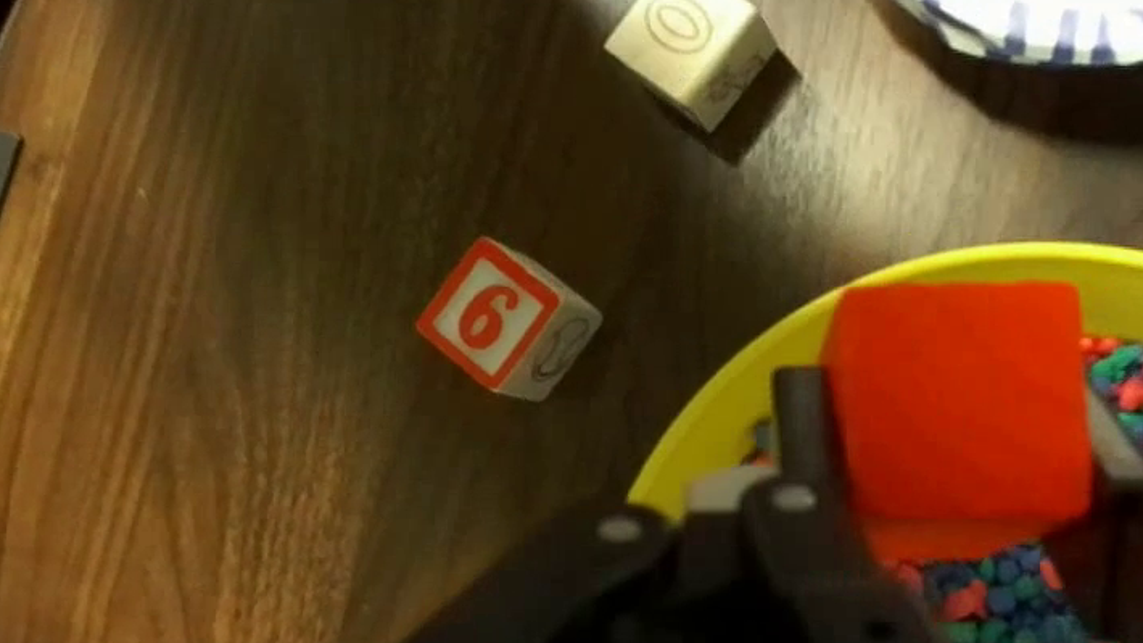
Query: Towing the orange block at (952, 360) and the red-framed number cube at (507, 319) away from the lens together, is the orange block at (952, 360) the trailing one?
Result: yes
Query: Of the statements the orange block at (952, 360) is nearer or the red-framed number cube at (507, 319) is nearer, regarding closeness to the lens, which one is an error?
Result: the red-framed number cube is nearer
Query: If the photo were rotated 360 degrees, which side would the orange block at (952, 360) end up on, right or left?
Result: right
Query: After releasing the red-framed number cube at (507, 319), which way in the camera image should the wrist move to get to the orange block at (952, 360), left or right?
Result: right
